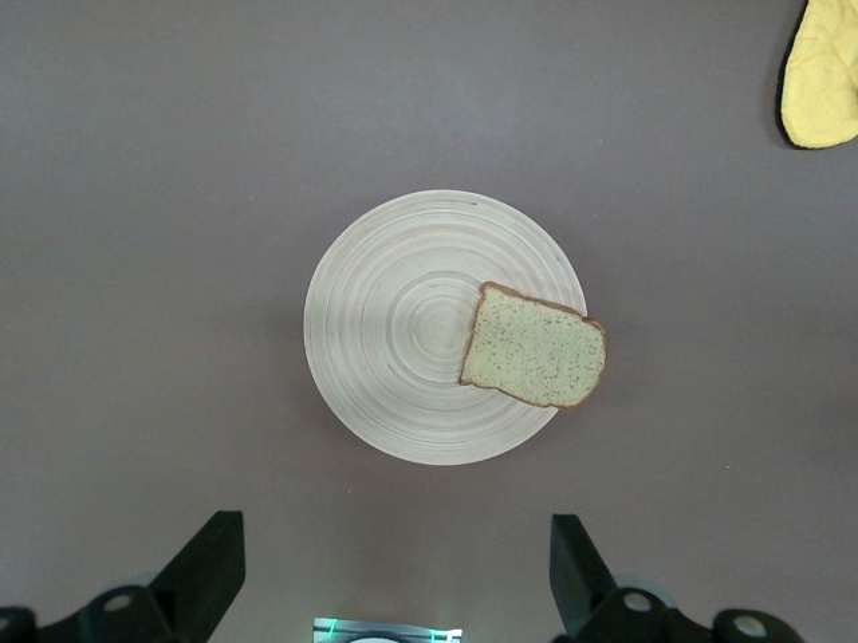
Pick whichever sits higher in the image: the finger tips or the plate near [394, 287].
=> the plate near [394, 287]
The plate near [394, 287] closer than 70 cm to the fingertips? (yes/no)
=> yes
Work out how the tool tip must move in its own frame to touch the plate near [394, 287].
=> left: 32 mm, then up: 70 mm, then forward: 406 mm
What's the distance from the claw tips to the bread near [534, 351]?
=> 398 mm
